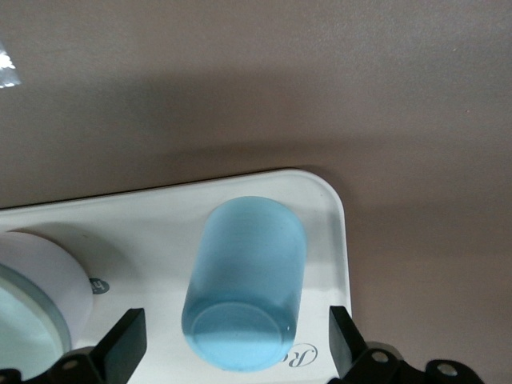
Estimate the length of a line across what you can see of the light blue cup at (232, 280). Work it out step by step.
Physical size ≈ 5.9 cm
Edge pixels: (193, 271), (300, 296)
Apparent size = √((300 - 193)² + (296 - 271)²) = 110 px
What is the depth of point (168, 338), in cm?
27.0
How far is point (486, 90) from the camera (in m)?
0.178
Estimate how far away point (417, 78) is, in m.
0.178
